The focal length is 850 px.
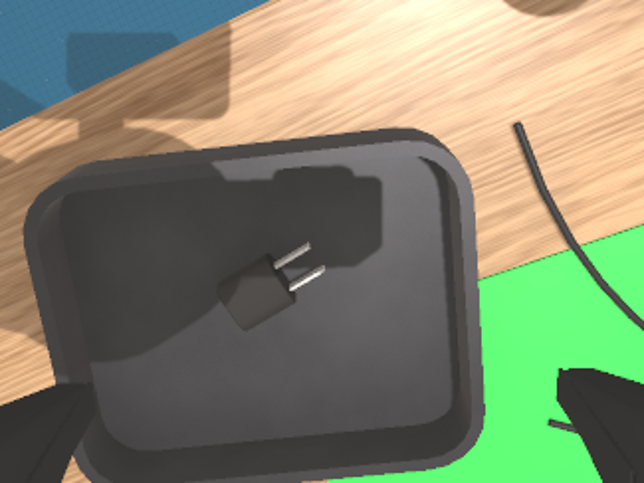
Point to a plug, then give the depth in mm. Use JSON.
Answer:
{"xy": [262, 289], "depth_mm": 384}

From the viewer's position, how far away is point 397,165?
38.8 centimetres

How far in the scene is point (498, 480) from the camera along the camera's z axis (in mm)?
437

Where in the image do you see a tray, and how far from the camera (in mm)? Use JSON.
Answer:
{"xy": [302, 369], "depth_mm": 416}

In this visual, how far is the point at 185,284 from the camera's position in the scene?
40.3 cm

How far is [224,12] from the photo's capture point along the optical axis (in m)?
1.058

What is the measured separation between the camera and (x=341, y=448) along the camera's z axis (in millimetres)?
410

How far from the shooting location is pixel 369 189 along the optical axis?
39.1 cm

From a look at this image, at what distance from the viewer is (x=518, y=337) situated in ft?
1.362
